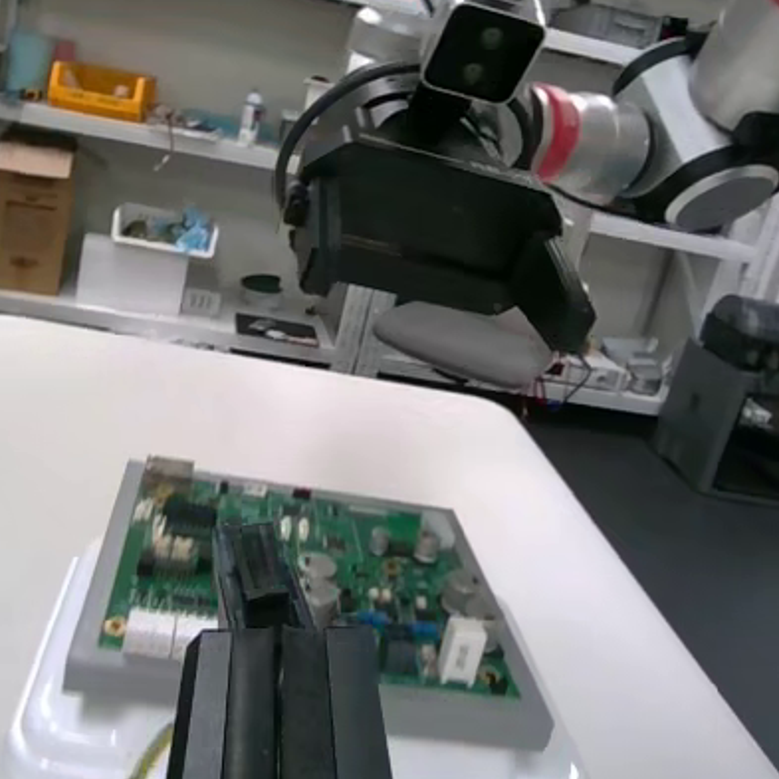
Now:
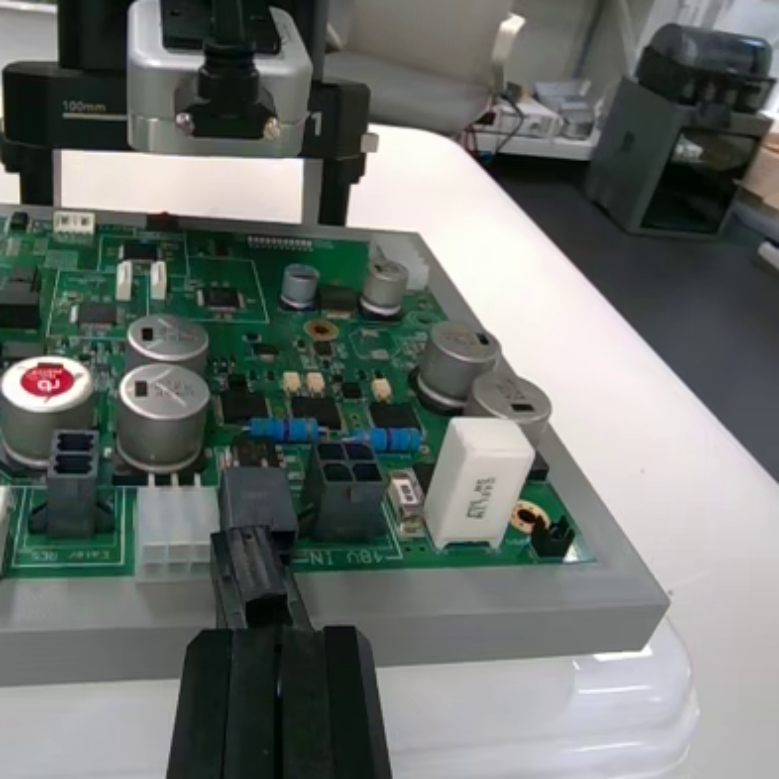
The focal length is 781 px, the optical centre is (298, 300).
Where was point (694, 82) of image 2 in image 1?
[757, 350]
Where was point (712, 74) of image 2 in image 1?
[774, 344]
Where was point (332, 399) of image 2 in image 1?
[394, 604]
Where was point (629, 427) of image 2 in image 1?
[628, 670]
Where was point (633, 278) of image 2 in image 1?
[702, 539]
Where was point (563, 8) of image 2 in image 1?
[630, 272]
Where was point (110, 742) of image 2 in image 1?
hidden
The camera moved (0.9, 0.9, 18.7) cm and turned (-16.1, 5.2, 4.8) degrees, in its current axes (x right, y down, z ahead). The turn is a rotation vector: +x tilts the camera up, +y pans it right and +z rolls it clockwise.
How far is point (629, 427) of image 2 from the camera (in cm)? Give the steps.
Same point in image 1: (628, 670)
Lens distortion: small
With the camera's turn undone = (628, 670) rotated by (16.1, -5.2, -4.8) degrees = (543, 398)
Parallax in x = 543 − 629 = -86 px
Pixels from centre = 543 − 298 = 245 px
Depth = (focal length × move right − pixels from centre × move ahead) ÷ parallax = (781 × 0.9 − 245 × 18.7) ÷ (-86) = (702.9 − 4581.5) ÷ (-86) = -3878.6 ÷ (-86) = 45.1 cm
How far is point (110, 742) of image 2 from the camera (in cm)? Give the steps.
Same point in image 1: hidden, so can't triangulate
Depth by eye ≈ 14.0 cm
